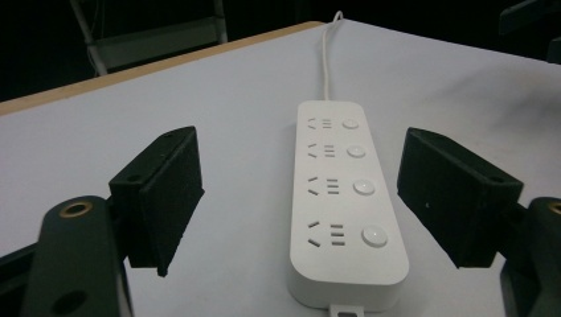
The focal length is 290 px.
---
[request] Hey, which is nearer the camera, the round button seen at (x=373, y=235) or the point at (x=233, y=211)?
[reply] When the round button seen at (x=373, y=235) and the point at (x=233, y=211) are compared by distance to the camera, the closer is the round button seen at (x=373, y=235).
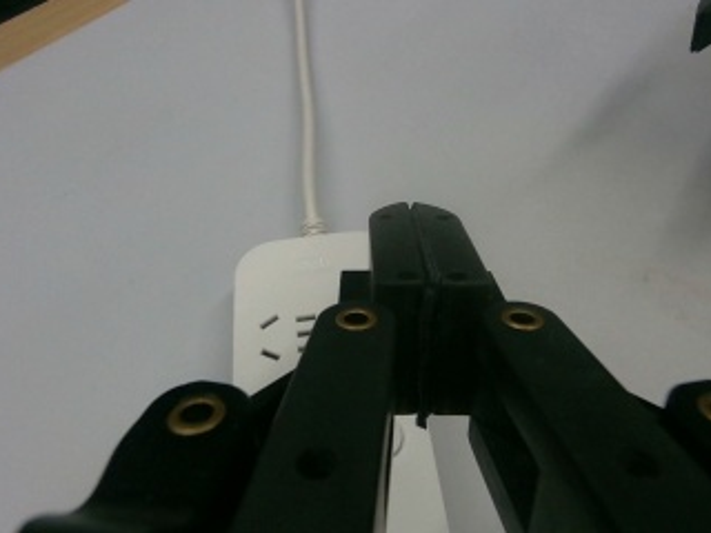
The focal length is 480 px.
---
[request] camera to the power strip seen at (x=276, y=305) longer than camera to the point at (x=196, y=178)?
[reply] Nope.
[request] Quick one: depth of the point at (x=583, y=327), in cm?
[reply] The estimated depth of the point at (x=583, y=327) from the camera is 21.4cm.
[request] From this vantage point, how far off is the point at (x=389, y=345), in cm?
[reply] From the look of it, the point at (x=389, y=345) is 6.9cm from the camera.
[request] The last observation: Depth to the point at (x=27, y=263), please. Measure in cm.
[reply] The point at (x=27, y=263) is at a depth of 25.3cm.
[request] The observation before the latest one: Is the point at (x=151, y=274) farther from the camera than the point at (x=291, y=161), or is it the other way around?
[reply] Of the point at (x=151, y=274) and the point at (x=291, y=161), the one with the larger depth is the point at (x=291, y=161).
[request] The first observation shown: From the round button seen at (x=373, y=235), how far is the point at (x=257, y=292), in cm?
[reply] The actual distance between the round button seen at (x=373, y=235) and the point at (x=257, y=292) is close to 8.1cm.
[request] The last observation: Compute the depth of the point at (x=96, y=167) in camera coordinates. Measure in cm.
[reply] The point at (x=96, y=167) sits 28.9cm from the camera.
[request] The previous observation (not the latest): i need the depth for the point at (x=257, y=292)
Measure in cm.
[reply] The camera is separated from the point at (x=257, y=292) by 18.0cm.
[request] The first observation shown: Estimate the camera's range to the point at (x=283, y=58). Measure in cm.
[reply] The range from the camera to the point at (x=283, y=58) is 50.6cm.
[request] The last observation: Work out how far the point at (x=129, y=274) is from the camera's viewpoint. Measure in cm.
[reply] Along the camera's viewing axis, the point at (x=129, y=274) is 24.5cm out.
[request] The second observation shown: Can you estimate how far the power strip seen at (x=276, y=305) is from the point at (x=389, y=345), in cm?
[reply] The straight-line distance between the point at (x=389, y=345) and the power strip seen at (x=276, y=305) is 13.0cm.
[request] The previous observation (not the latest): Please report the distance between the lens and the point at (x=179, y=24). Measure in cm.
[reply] From the look of it, the point at (x=179, y=24) is 175.2cm from the camera.
